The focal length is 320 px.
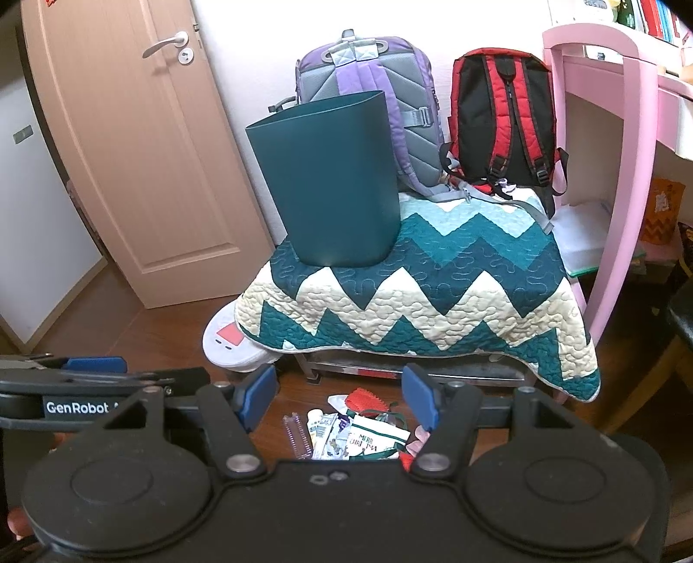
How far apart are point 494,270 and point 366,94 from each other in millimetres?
421

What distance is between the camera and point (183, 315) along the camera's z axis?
52.24 inches

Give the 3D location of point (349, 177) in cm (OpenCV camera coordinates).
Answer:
(1.4, -18.0, 48.5)

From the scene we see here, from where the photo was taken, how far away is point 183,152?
3.024 ft

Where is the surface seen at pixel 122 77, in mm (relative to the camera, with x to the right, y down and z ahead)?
(-734, -723, 712)

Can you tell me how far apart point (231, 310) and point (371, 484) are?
97.9 cm

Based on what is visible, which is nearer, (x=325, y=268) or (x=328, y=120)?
(x=328, y=120)

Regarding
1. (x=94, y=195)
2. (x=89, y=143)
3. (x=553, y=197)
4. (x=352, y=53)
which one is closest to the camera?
(x=352, y=53)

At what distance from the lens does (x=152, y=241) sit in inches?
45.75

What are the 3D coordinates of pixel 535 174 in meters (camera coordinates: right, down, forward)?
(0.482, -0.291, 0.655)

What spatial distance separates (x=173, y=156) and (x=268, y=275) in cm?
65.3

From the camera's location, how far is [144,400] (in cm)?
7.6

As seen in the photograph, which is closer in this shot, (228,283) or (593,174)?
(593,174)

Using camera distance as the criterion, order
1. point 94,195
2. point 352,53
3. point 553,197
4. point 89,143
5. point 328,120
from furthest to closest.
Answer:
point 94,195 > point 89,143 > point 553,197 > point 352,53 > point 328,120

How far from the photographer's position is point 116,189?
0.999 m

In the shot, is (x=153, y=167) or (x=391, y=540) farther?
(x=153, y=167)

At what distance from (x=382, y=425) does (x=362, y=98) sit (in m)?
0.716

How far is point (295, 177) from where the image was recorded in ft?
1.667

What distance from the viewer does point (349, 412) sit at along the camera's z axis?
78.8 centimetres

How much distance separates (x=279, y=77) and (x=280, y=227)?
57.4cm

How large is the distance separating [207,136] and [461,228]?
81.1cm

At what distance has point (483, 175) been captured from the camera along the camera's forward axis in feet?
2.337

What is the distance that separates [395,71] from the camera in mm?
581
